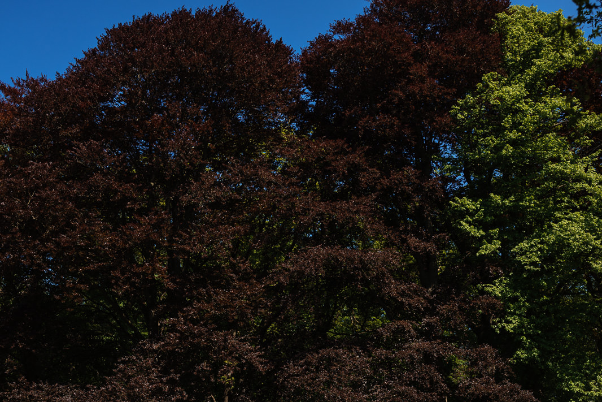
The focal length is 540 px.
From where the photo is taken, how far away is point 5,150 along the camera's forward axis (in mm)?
25350

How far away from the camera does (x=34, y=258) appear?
18789 mm

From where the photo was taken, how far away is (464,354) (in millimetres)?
19297

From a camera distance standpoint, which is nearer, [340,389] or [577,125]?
[340,389]

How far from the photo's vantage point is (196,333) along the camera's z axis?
17.6m

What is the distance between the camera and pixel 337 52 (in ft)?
75.1

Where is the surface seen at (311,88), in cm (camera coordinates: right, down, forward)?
(44, -502, 2457)

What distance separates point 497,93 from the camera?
815 inches

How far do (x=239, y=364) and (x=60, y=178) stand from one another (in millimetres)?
10592

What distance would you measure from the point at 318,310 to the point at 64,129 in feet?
40.9

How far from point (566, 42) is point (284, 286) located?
14.4 meters

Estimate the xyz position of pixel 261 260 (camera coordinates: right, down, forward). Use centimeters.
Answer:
(-173, 260, 2300)

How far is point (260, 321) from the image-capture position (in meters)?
22.0

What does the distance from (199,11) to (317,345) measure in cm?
1478

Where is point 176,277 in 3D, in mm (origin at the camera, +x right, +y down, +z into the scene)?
(-4565, 2794, 19327)

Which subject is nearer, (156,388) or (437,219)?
(156,388)

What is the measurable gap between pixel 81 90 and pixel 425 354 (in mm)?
16469

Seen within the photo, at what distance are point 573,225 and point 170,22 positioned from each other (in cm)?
1733

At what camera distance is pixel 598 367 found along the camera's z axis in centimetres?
1878

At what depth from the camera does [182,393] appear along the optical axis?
56.9 ft

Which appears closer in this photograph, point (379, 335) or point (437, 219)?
point (379, 335)
